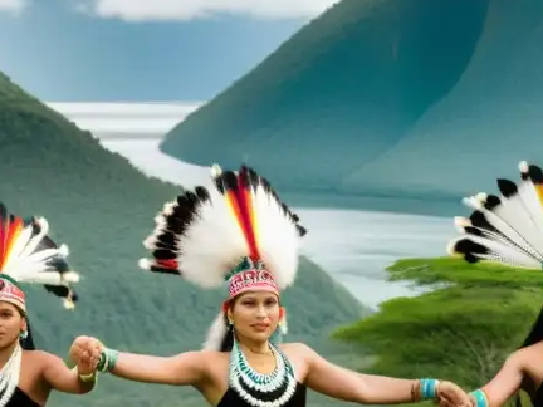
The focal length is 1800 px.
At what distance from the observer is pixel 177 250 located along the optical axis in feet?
19.5

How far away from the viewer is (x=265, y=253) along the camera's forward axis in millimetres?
5901

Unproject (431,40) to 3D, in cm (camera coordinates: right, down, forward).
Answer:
(458, -466, 5238)

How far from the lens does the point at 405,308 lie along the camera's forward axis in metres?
21.3

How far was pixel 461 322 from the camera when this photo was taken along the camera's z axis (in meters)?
21.0

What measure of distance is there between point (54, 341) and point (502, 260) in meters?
40.8

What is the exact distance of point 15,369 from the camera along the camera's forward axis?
19.5ft

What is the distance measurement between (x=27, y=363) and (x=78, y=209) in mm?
45406

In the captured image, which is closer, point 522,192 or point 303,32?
point 522,192

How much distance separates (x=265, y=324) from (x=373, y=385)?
41cm

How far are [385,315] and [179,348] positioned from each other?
24.4m

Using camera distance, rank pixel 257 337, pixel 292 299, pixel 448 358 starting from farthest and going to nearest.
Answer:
pixel 292 299, pixel 448 358, pixel 257 337

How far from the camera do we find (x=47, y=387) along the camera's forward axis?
600cm

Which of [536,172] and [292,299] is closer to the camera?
[536,172]

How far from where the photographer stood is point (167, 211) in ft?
19.4

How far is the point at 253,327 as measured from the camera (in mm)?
5838

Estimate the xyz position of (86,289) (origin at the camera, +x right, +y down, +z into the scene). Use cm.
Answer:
(-483, 224, 4682)

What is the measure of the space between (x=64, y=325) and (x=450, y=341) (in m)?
27.5

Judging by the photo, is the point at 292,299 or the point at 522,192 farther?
the point at 292,299

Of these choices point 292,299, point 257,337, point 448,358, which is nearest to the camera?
point 257,337

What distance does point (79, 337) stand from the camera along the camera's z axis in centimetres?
565

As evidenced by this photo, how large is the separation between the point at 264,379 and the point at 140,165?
47.2 metres

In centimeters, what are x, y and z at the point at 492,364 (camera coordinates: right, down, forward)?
(253, 186, 2083)
